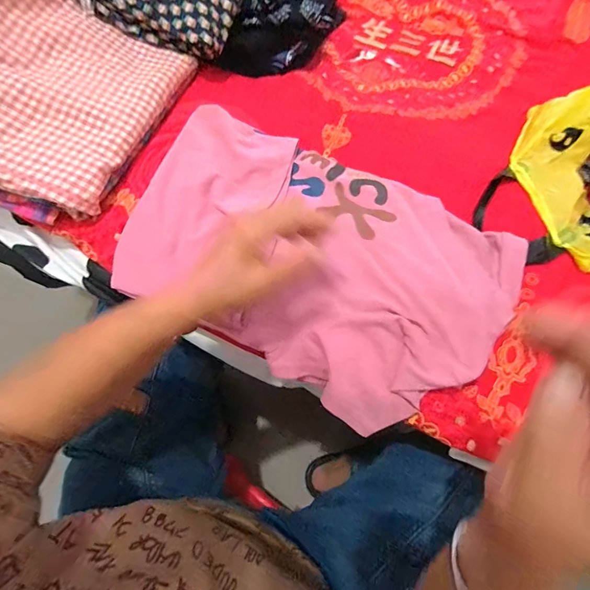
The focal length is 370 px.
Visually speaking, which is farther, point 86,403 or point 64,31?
point 64,31

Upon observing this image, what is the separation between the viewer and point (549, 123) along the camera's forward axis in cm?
46.9

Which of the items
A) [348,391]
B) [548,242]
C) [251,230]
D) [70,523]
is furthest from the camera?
[548,242]

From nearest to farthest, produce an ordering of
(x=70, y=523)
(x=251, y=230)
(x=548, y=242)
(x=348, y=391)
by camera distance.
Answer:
(x=70, y=523) < (x=251, y=230) < (x=348, y=391) < (x=548, y=242)

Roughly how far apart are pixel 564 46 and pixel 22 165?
2.697 ft

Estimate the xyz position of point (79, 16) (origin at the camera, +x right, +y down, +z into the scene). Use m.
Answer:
(-0.273, -0.351, 0.463)

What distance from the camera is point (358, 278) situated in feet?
1.286

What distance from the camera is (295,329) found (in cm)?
38.5

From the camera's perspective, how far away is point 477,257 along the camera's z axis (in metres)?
0.392

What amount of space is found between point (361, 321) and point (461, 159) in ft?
0.873

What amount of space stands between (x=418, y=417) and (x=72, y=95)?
21.02 inches

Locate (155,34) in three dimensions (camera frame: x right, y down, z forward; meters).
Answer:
(-0.183, -0.342, 0.482)

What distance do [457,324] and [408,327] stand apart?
48 mm

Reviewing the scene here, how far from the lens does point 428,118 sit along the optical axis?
1.700ft

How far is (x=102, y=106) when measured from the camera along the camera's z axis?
0.430 m

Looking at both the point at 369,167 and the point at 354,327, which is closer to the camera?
the point at 354,327

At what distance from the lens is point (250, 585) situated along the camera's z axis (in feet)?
0.844

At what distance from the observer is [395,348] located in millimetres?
374

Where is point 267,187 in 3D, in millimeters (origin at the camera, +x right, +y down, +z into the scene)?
(-34, -129, 439)

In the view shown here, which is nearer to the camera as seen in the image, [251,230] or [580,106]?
[251,230]

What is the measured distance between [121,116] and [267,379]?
1.186ft

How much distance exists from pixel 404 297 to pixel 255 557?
0.264m

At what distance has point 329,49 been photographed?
0.589 m
